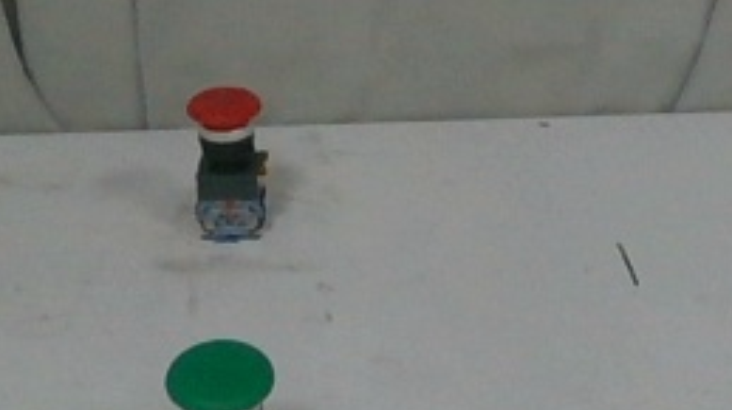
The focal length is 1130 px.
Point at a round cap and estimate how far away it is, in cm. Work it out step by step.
Location: (221, 383)
Edge pixels: (182, 409), (264, 354)
Span in the image = √((264 − 182)² + (409 − 354)²) = 99 px
Real span ≈ 3.6 cm
Depth = focal length × real span ÷ span in the image = 1130 × 3.6 ÷ 99 = 41.1 cm
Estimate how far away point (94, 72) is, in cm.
68.8
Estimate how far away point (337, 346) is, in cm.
52.7
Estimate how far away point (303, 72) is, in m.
0.690
